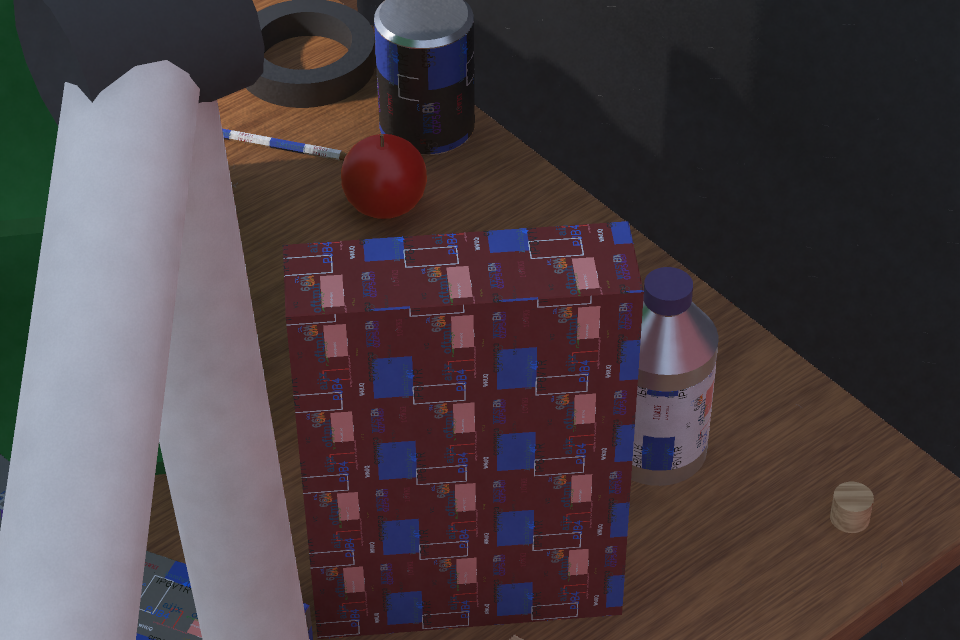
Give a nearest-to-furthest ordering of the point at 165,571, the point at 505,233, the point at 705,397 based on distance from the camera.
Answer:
the point at 505,233 < the point at 165,571 < the point at 705,397

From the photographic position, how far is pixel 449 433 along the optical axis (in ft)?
3.832

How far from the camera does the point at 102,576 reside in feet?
2.271

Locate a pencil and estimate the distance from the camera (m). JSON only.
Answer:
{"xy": [283, 145], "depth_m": 1.614}

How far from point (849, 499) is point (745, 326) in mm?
185

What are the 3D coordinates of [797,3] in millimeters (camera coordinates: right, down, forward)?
(231, -230, 1532)

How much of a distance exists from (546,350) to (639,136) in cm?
67.6

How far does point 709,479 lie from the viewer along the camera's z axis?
54.27 inches

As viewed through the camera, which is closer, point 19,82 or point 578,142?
point 19,82

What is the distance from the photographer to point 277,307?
1496 mm

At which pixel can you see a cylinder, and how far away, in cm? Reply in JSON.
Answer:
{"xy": [851, 507], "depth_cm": 133.3}

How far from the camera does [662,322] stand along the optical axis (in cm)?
129.6

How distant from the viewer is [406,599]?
4.161 feet

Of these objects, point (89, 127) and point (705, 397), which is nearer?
point (89, 127)

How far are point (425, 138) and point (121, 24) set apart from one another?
0.846 m

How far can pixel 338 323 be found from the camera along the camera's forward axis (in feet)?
3.610

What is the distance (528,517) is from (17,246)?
0.500 meters

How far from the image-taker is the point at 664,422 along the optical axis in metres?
1.332

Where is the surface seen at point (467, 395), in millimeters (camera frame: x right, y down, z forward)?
(-7, 41, 1148)
